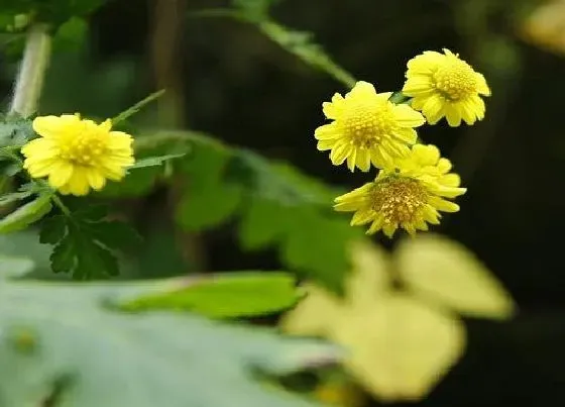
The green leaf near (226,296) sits 193 mm from the camera.
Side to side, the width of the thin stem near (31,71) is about 5 mm.
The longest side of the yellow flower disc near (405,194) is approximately 19 mm.
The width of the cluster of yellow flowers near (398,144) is 29 mm.
